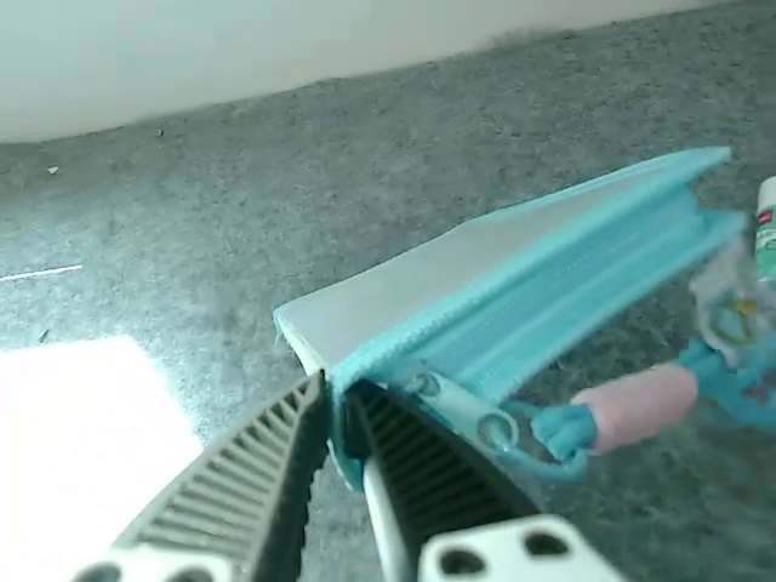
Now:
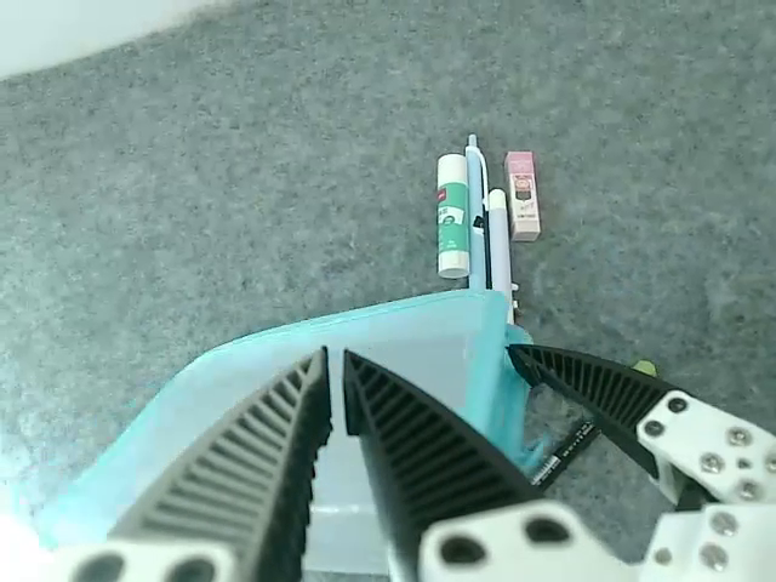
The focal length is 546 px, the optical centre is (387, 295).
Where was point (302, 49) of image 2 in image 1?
[601, 74]
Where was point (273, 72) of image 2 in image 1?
[567, 91]
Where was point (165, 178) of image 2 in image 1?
[436, 170]
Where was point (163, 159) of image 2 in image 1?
[438, 154]
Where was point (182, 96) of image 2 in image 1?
[470, 105]
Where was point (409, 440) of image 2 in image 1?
on the gripper
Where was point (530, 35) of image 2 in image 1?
out of view
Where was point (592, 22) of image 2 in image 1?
out of view
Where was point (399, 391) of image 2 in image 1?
on the gripper
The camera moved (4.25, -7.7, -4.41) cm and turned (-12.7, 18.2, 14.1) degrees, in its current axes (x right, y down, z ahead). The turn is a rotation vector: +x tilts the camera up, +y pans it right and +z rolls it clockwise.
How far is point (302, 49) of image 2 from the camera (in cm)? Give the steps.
In image 1: (601, 74)
Lens distortion: small
With the camera's turn undone = (601, 74) rotated by (12.7, -18.2, -14.1) degrees = (355, -94)
Disparity in y = -94 - 49 = -143 px
Pixels from centre = -94 - 295 = -389 px
Depth = (focal length * move down - pixels from centre * move ahead) / disparity = (546 * (-7.7) - (-389) * (-4.41)) / (-143) = (-4204.2 - 1715.49) / (-143) = -5919.69 / (-143) = 41.4 cm
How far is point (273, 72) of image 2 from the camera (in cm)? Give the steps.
In image 1: (567, 91)
Lens distortion: small
With the camera's turn undone = (567, 91) rotated by (12.7, -18.2, -14.1) degrees = (325, -71)
Disparity in y = -71 - 72 = -143 px
Pixels from centre = -71 - 295 = -366 px
Depth = (focal length * move down - pixels from centre * move ahead) / disparity = (546 * (-7.7) - (-366) * (-4.41)) / (-143) = (-4204.2 - 1614.06) / (-143) = -5818.26 / (-143) = 40.7 cm
